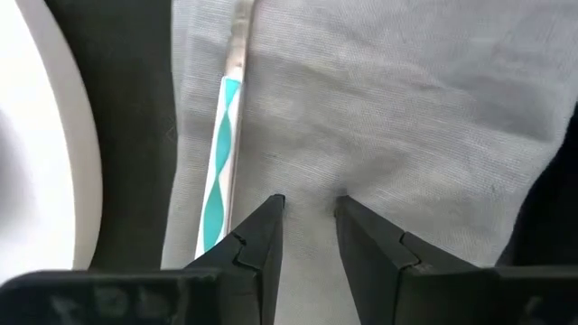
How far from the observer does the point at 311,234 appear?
0.364 feet

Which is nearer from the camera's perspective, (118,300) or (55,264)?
(118,300)

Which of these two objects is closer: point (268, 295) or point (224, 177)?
point (268, 295)

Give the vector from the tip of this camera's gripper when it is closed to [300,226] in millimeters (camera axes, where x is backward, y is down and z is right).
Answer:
(-2, 6, -5)

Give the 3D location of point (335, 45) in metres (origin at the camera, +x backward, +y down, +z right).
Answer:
(-0.095, -0.037, 0.016)

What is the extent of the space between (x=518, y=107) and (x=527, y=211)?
33mm

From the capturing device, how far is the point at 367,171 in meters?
0.100

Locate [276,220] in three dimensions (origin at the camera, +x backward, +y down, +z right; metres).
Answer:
(-0.083, 0.017, -0.003)

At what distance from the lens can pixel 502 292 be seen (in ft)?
0.122

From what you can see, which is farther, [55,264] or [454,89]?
[55,264]

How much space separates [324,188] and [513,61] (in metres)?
0.067

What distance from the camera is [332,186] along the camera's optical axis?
4.13 inches

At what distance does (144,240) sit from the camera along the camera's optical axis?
0.145m

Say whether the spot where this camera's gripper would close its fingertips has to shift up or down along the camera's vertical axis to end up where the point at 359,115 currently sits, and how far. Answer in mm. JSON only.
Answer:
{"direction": "up", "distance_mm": 34}

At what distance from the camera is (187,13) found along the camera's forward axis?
0.356 feet

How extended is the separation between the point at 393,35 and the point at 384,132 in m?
0.030

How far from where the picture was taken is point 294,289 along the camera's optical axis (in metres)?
0.117

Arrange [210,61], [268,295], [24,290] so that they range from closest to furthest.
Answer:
1. [24,290]
2. [268,295]
3. [210,61]

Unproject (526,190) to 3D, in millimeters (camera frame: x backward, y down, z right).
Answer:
(-87, 9, 72)

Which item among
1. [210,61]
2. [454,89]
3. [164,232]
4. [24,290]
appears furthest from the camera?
[164,232]

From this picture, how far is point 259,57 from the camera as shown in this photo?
10.4cm

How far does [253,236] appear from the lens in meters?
0.072

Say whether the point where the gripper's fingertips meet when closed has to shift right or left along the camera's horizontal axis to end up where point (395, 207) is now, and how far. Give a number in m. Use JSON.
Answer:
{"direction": "right", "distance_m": 0.027}

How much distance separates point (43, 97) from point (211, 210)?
0.102 metres

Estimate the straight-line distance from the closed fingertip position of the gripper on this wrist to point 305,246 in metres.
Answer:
0.015

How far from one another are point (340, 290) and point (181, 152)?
0.085m

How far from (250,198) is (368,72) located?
6.4 cm
